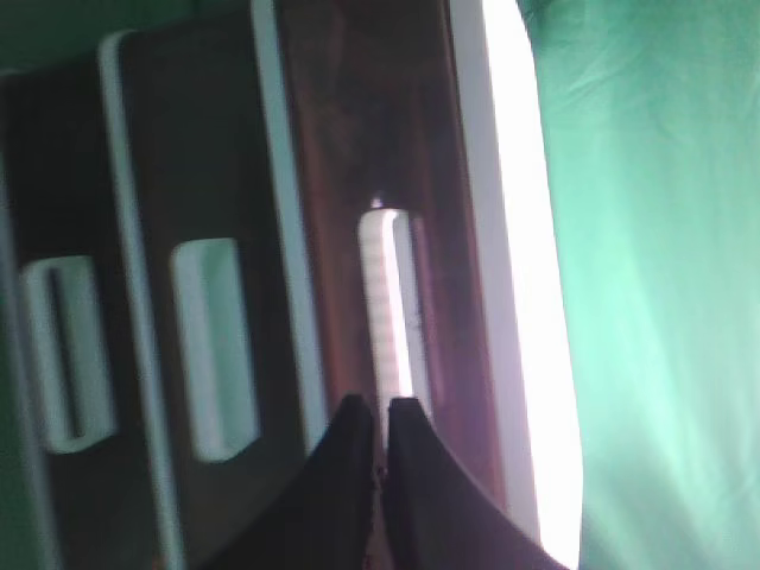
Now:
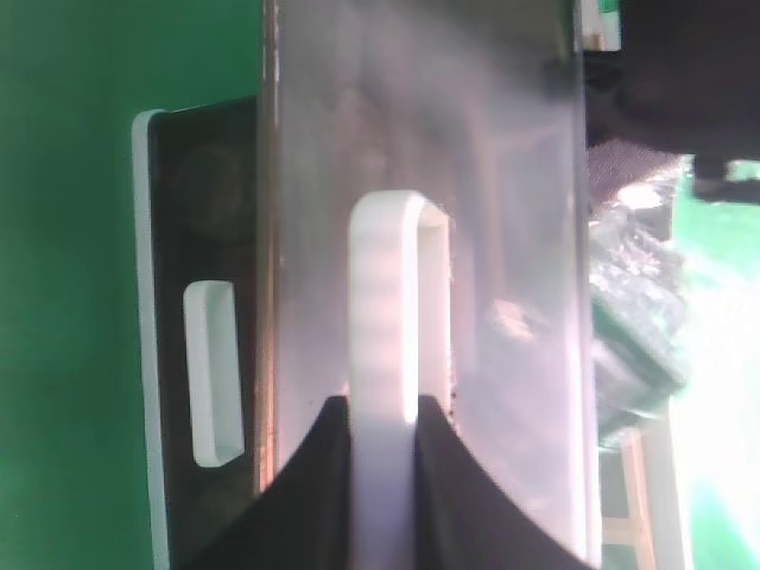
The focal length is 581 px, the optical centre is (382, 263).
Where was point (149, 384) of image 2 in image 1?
[18, 366]
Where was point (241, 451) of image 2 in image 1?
[113, 432]
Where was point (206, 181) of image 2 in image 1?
[51, 145]
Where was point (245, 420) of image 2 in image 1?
[115, 400]
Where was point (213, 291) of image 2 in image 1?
[58, 269]
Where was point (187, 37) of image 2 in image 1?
out of view
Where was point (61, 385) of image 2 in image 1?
out of view
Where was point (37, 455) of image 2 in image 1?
out of view
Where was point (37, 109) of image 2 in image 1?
out of view
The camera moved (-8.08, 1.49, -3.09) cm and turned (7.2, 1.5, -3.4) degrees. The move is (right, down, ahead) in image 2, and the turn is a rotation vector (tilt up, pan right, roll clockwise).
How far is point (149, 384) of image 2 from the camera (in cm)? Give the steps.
Match in image 1: (18, 366)
Lens distortion: small
Without the rotation = (18, 366) rotated by (-7.2, -1.5, 3.4) degrees = (-23, 422)
Disparity in x = -23 - 149 = -172 px
Pixels from centre = -23 - 382 = -405 px
Depth = (focal length × move right - pixels from centre × move ahead) / disparity = (581 × (-8.08) - (-405) × (-3.09)) / (-172) = (-4694.48 - 1251.45) / (-172) = -5945.93 / (-172) = 34.6 cm
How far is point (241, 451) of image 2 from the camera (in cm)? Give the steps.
Match in image 1: (113, 432)
Lens distortion: small
Without the rotation = (113, 432) rotated by (-7.2, -1.5, 3.4) degrees = (69, 499)
Disparity in x = 69 - 241 = -172 px
Pixels from centre = 69 - 382 = -313 px
Depth = (focal length × move right - pixels from centre × move ahead) / disparity = (581 × (-8.08) - (-313) × (-3.09)) / (-172) = (-4694.48 - 967.17) / (-172) = -5661.65 / (-172) = 32.9 cm
